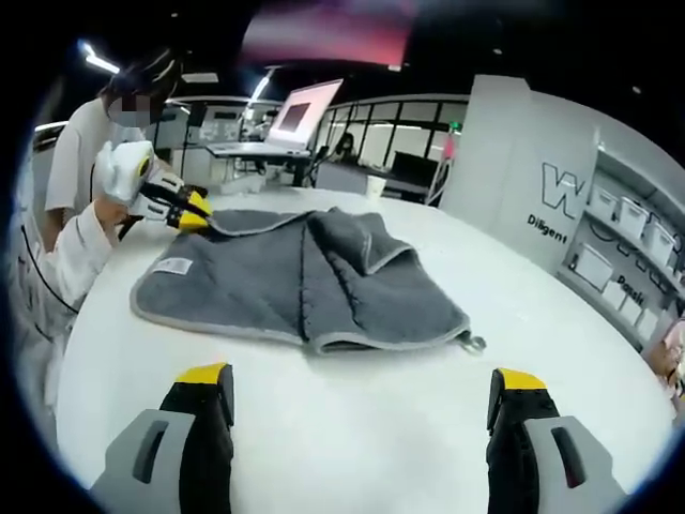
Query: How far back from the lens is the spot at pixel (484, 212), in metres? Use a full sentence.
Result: Seen from the camera, the spot at pixel (484, 212) lies at a depth of 2.338 metres.
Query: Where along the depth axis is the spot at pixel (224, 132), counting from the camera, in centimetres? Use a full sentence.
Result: The range from the camera to the spot at pixel (224, 132) is 441.1 centimetres.
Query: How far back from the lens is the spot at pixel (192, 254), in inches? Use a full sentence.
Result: The spot at pixel (192, 254) sits 9.2 inches from the camera.
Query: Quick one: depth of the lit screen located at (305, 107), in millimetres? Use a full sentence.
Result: The depth of the lit screen located at (305, 107) is 582 millimetres.
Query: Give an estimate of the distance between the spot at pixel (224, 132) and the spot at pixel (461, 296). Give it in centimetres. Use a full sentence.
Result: From the spot at pixel (224, 132) to the spot at pixel (461, 296) it is 649.0 centimetres.
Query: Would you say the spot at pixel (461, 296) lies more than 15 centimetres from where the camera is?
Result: Yes.
